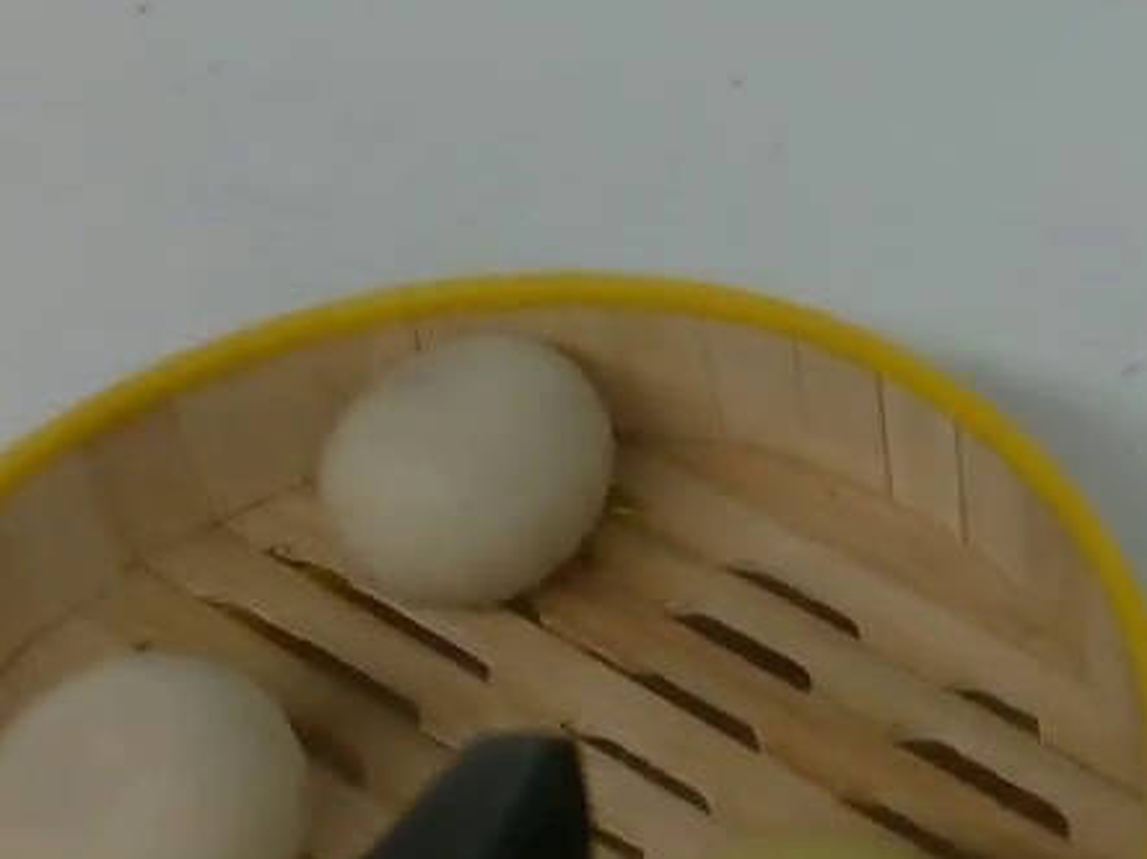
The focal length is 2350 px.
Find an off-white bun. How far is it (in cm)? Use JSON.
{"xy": [473, 445], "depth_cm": 40.8}
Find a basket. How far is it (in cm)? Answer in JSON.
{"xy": [842, 639], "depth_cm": 42.1}
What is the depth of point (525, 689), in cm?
41.7
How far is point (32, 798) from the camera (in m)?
0.358
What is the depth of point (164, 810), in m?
0.356
